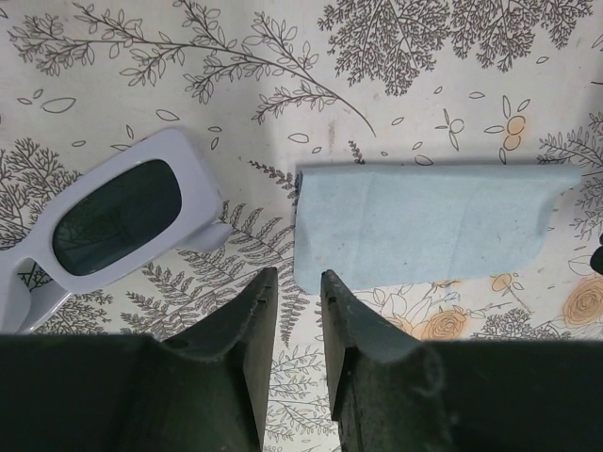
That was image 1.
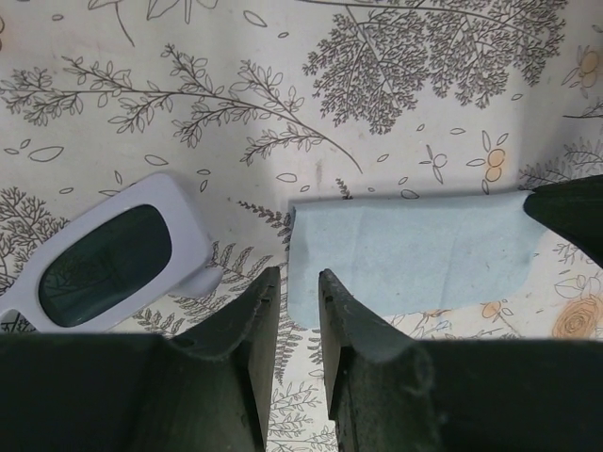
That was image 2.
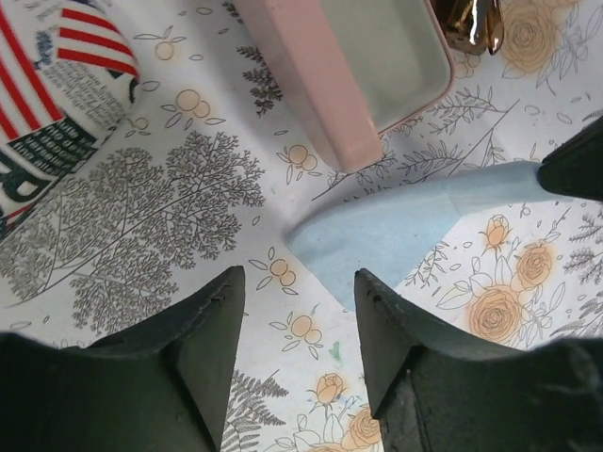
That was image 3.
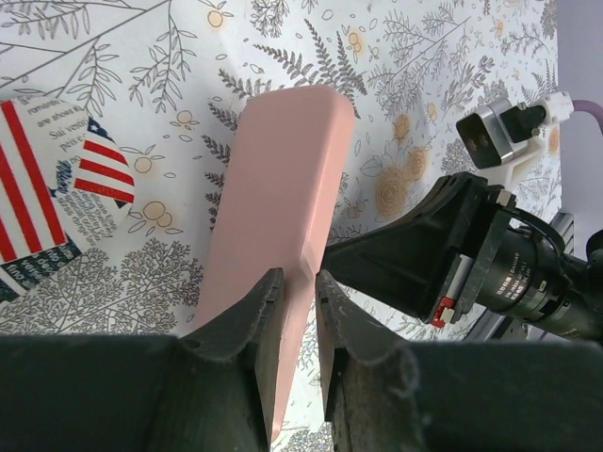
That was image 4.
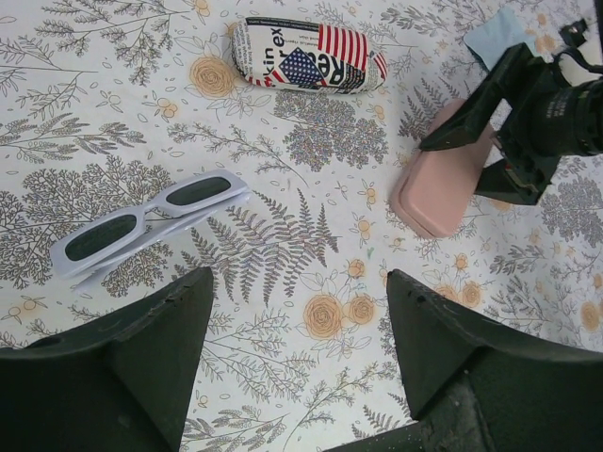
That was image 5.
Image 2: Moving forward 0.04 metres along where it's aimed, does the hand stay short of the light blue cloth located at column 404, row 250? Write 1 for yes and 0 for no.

0

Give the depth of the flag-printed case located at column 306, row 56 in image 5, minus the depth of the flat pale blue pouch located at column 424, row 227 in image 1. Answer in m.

0.140 metres

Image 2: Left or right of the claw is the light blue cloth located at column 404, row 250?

right

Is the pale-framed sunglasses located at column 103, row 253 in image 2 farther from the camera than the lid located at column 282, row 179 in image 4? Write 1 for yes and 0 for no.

0

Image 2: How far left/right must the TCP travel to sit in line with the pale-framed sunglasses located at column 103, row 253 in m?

left: 0.069 metres

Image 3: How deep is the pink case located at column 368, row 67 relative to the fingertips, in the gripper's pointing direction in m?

0.109 metres

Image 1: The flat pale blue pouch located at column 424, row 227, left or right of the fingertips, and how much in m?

right: 0.063 metres

